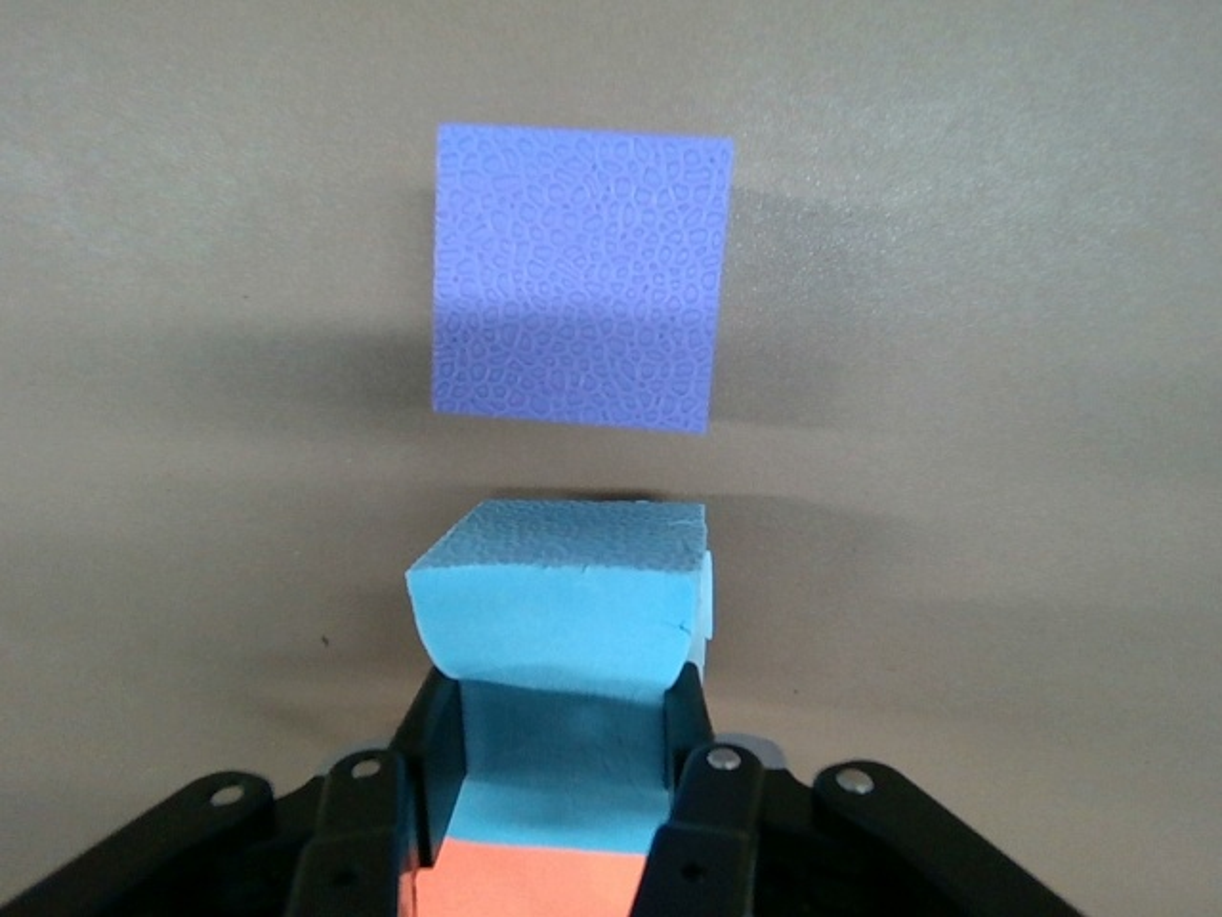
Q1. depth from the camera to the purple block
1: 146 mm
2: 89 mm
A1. 1

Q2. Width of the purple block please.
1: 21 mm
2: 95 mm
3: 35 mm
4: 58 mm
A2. 4

